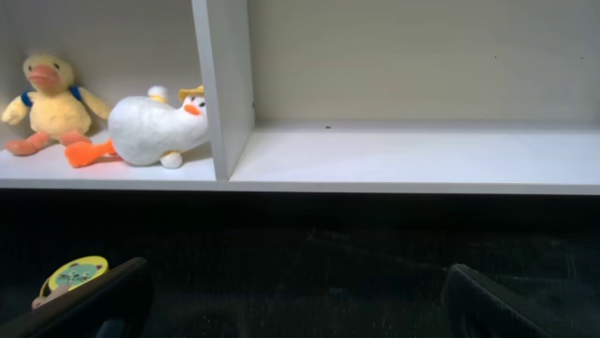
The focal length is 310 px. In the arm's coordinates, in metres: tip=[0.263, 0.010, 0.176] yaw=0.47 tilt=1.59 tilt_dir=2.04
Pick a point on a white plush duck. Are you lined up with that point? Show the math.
White plush duck: pixel (155, 130)
Going straight down, the gripper lands: below the image
Gap right in the image ≈ -0.160 m
Gap up in the image ≈ 0.236 m
Image right, in the arm's axes = (cos(yaw), sin(yaw)) = (cos(0.47), sin(0.47)) = (0.892, 0.453)
Image up, in the arm's axes = (-sin(yaw), cos(yaw)) = (-0.453, 0.892)
Move = gap right · image right + gap up · image up = -0.160 · (0.892, 0.453) + 0.236 · (-0.453, 0.892) = (-0.250, 0.138) m
Goal = tip + move = (0.263, 0.010) + (-0.250, 0.138) = (0.013, 0.148) m
Length of the move = √((-0.250)² + 0.138²) = 0.286 m
Lined up (within 0.02 m)? 0.286 ≥ 0.02, so no
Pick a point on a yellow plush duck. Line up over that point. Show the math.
Yellow plush duck: pixel (61, 121)
Going straight down, the gripper lands: below the image
Gap right in the image ≈ -0.313 m
Gap up in the image ≈ 0.300 m
Image right, in the arm's axes = (cos(yaw), sin(yaw)) = (cos(0.47), sin(0.47)) = (0.892, 0.453)
Image up, in the arm's axes = (-sin(yaw), cos(yaw)) = (-0.453, 0.892)
Move = gap right · image right + gap up · image up = -0.313 · (0.892, 0.453) + 0.300 · (-0.453, 0.892) = (-0.415, 0.126) m
Goal = tip + move = (0.263, 0.010) + (-0.415, 0.126) = (-0.152, 0.136) m
Length of the move = √((-0.415)² + 0.126²) = 0.434 m
Lined up before the move (within 0.02 m)? 0.434 ≥ 0.02, so no
